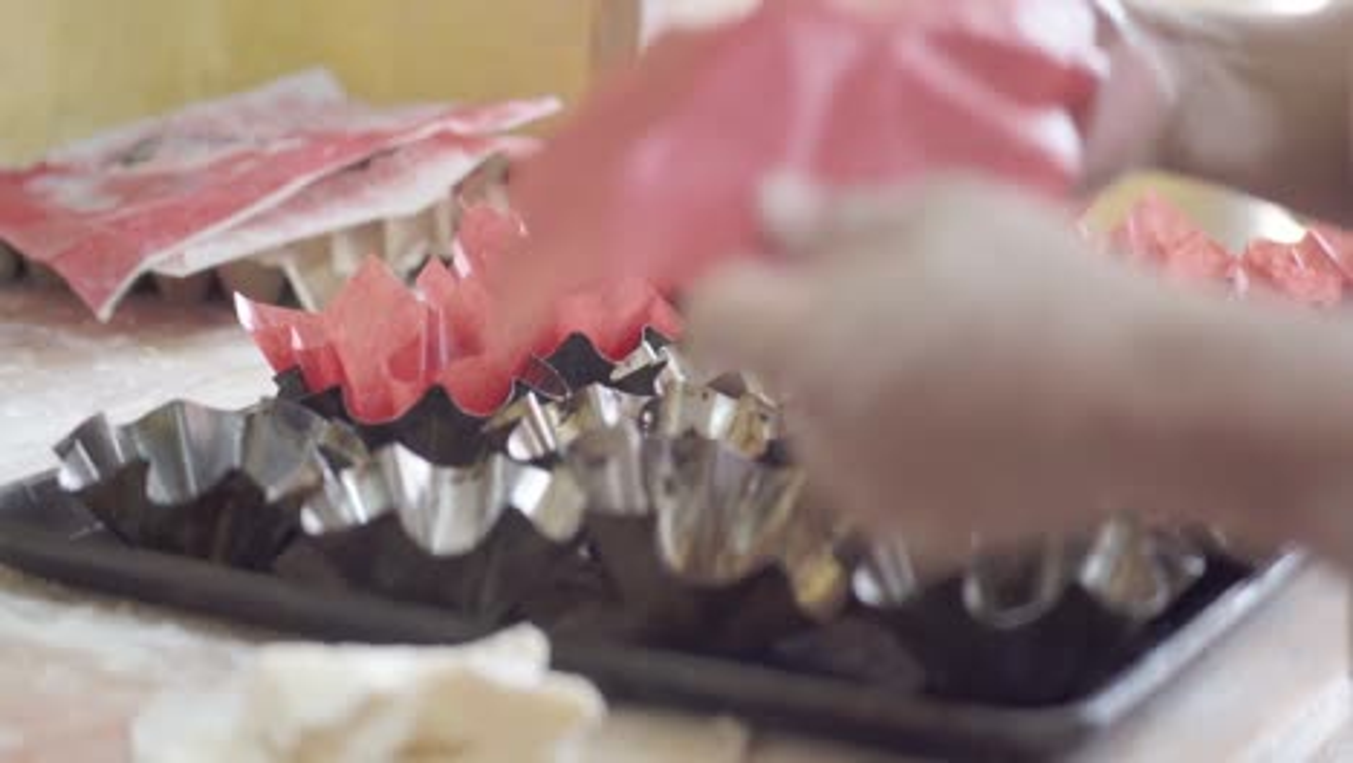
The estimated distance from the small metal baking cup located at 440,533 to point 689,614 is 9 centimetres.
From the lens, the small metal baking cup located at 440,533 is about 92 centimetres away.
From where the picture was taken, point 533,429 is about 101 centimetres away.
